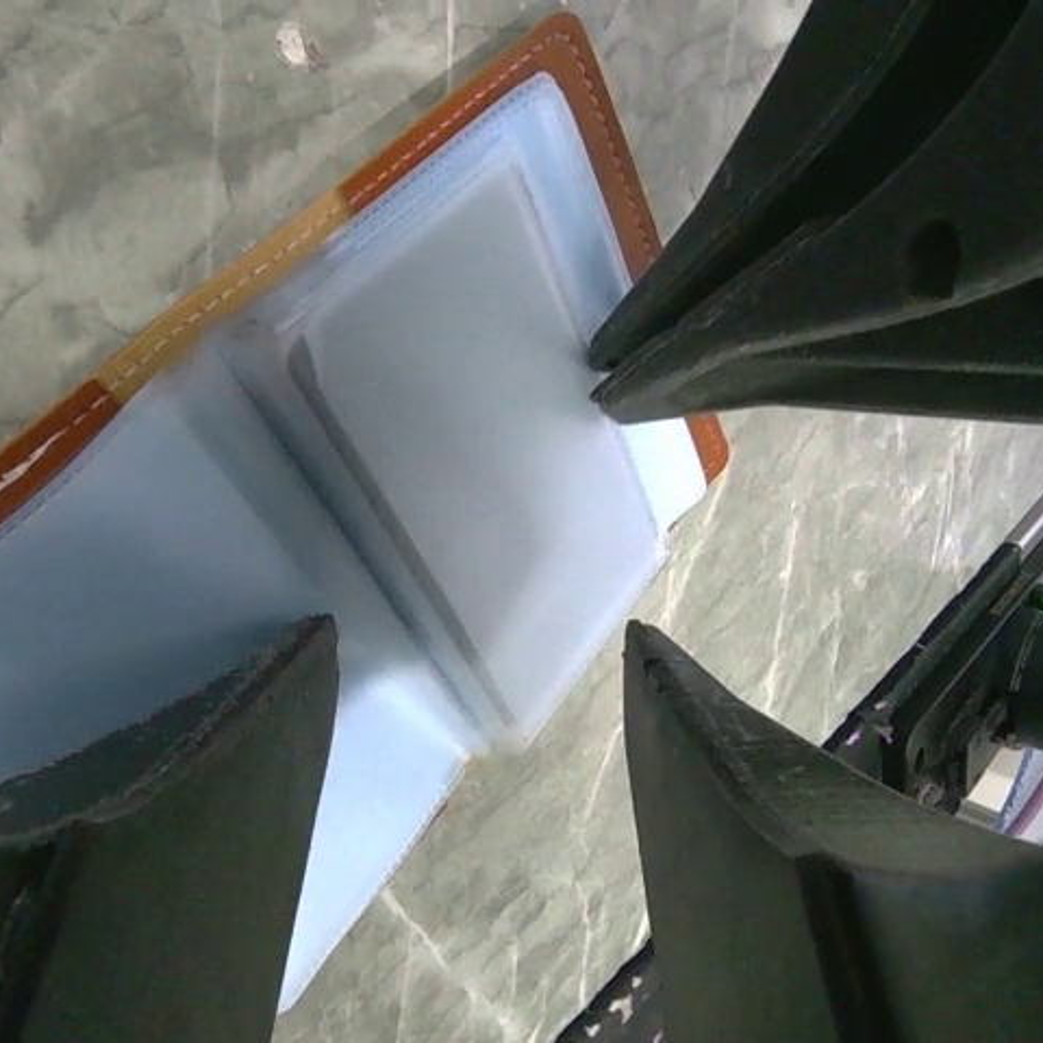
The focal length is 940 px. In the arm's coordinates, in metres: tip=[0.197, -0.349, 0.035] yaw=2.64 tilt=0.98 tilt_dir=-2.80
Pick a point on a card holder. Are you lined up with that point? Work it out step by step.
Card holder: pixel (342, 450)
Going straight down, the gripper lands at: (422, 617)
Gap right in the picture ≈ -0.015 m
Gap up in the picture ≈ 0.029 m
Picture right, in the arm's axes = (cos(yaw), sin(yaw)) = (cos(2.64), sin(2.64)) = (-0.877, 0.481)
Picture up, in the arm's axes = (-sin(yaw), cos(yaw)) = (-0.481, -0.877)
Move = gap right × picture right + gap up × picture up = -0.015 × (-0.877, 0.481) + 0.029 × (-0.481, -0.877) = (-0.001, -0.033) m
New position = tip + move = (0.197, -0.349) + (-0.001, -0.033) = (0.196, -0.382) m
Length of the move = √((-0.001)² + (-0.033)²) = 0.033 m
Lined up (within 0.02 m)? 0.033 ≥ 0.02, so no
